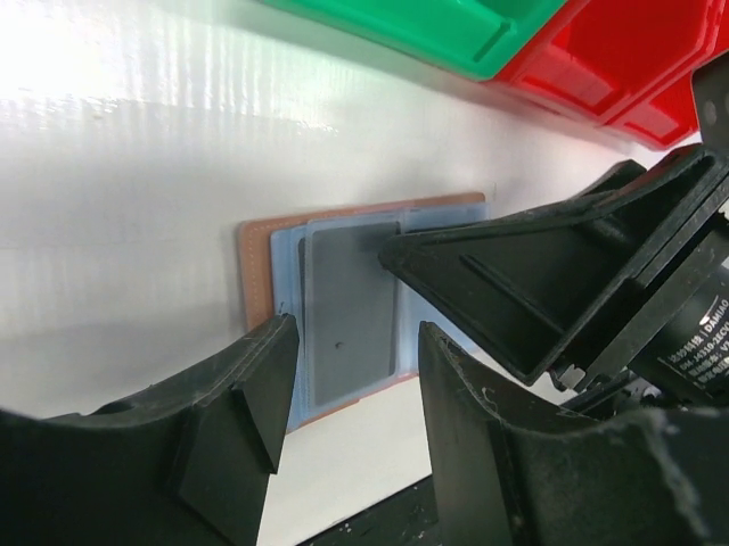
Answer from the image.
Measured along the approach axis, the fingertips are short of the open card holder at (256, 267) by 3.9 centimeters.
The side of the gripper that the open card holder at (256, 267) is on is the left.
